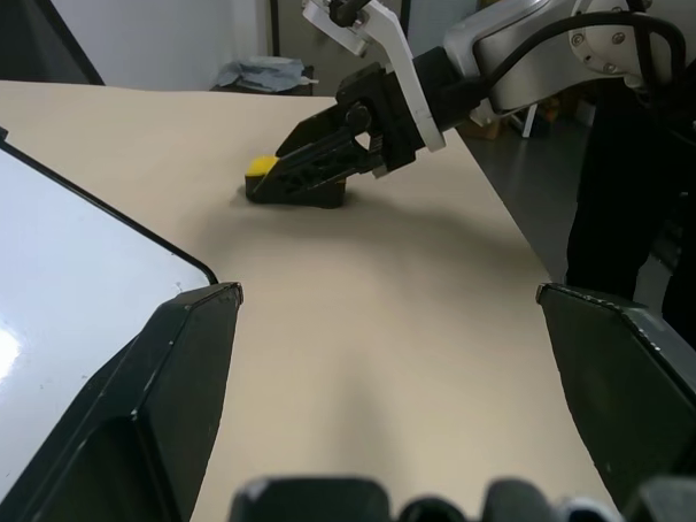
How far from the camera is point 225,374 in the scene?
9.4cm

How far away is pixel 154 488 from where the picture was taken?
6.3 cm

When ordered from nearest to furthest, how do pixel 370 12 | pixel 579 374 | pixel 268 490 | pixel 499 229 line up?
pixel 268 490
pixel 579 374
pixel 370 12
pixel 499 229

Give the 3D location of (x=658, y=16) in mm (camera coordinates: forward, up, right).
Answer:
(211, 117, 149)

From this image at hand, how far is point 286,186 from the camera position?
0.29m

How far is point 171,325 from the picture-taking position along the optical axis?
71 mm

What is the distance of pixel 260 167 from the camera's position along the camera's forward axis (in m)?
0.32

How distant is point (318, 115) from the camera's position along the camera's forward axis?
0.29m

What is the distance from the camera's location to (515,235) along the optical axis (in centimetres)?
31.8

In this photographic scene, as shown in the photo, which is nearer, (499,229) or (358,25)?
(358,25)

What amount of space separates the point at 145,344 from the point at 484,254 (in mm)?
255

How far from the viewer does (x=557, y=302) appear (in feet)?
0.32

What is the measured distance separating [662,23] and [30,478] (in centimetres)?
27.9

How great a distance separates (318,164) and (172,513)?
0.23m

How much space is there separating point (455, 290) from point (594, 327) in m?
0.18

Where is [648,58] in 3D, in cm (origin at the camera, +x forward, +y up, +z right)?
(22.2, 10.2, 15.1)

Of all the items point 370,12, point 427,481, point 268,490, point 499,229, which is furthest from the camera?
point 499,229

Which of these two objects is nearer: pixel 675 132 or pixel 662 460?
pixel 662 460

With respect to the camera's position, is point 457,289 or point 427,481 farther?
point 457,289

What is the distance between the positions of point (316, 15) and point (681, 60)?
185mm

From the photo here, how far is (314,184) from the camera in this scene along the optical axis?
284mm

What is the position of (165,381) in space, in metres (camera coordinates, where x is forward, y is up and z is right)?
(0.064, -0.017, -0.025)

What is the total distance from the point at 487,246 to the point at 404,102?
109 mm
